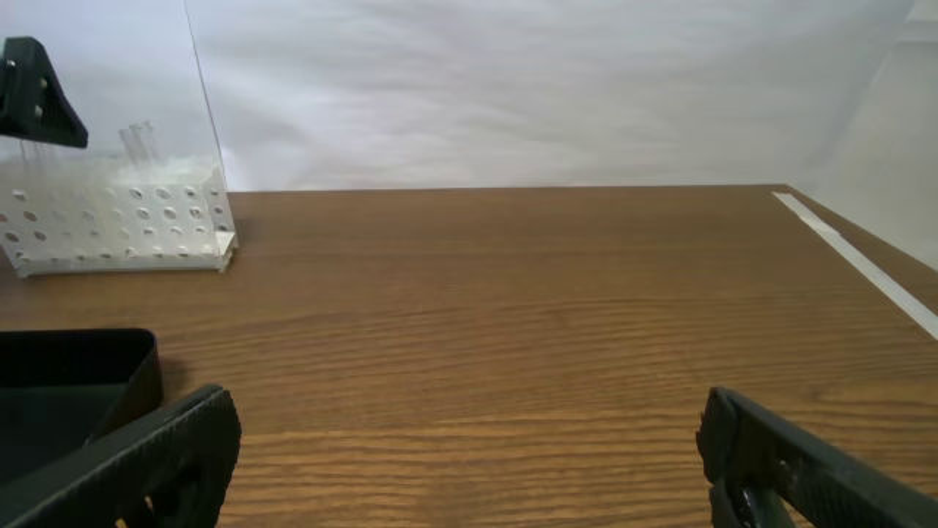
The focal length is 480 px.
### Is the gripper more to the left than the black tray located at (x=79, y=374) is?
no

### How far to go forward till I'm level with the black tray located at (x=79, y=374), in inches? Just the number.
6.8

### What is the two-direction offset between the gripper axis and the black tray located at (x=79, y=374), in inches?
10.5 to the left, then 5.6 down

